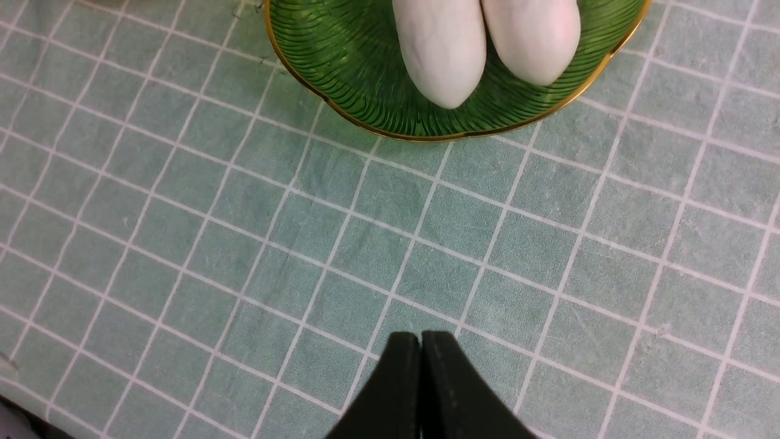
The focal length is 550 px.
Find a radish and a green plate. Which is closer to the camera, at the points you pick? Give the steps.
Radish: pixel (440, 25), depth ≈ 32.9 cm
Green plate: pixel (334, 37), depth ≈ 39.2 cm
Comparison: 32.9 < 39.2
Answer: radish
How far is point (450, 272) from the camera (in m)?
0.35
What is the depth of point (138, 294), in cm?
38.9
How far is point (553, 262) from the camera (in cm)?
33.9
